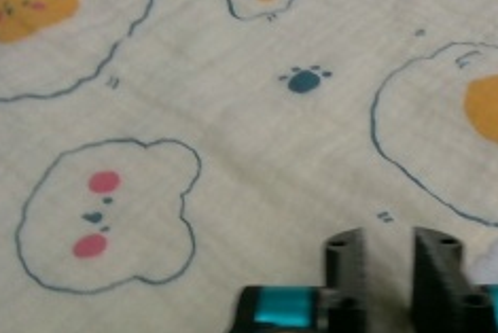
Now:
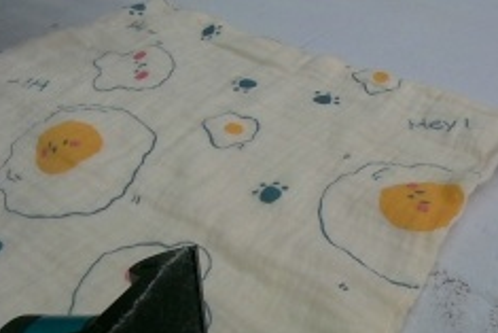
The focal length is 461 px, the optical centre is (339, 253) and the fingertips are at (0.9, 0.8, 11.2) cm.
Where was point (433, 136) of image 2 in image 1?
out of view
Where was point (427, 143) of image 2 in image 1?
out of view
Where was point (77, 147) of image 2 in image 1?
[41, 10]
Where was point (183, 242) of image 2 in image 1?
[165, 141]
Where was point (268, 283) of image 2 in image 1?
[277, 202]
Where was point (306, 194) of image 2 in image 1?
[357, 84]
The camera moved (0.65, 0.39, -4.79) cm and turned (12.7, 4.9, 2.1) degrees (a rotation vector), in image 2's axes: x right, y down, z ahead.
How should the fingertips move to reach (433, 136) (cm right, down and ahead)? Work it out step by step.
Same point in image 1: out of view, so can't triangulate
Depth ≈ 23.8 cm
Right of the camera = (x - centre x) * depth / focal length = (433 - 339) * 23.8 / 461 = 4.9 cm
Down from the camera = (y - centre y) * depth / focal length = (136 - 253) * 23.8 / 461 = -6.0 cm
From the fingertips = (right, down, depth) - fingertips = (4.9, -6.0, 23.8) - (0.9, 0.8, 11.2) = (4.0, -6.8, 12.6) cm
Between the fingers? no
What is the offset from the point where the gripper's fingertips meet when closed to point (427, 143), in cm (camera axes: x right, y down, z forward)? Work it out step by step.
Same point in image 1: out of view, so can't triangulate
Depth ≈ 23.4 cm
Right of the camera = (x - centre x) * depth / focal length = (427 - 339) * 23.4 / 461 = 4.5 cm
Down from the camera = (y - centre y) * depth / focal length = (143 - 253) * 23.4 / 461 = -5.6 cm
From the fingertips = (right, down, depth) - fingertips = (4.5, -5.6, 23.4) - (0.9, 0.8, 11.2) = (3.6, -6.4, 12.2) cm
Between the fingers? no
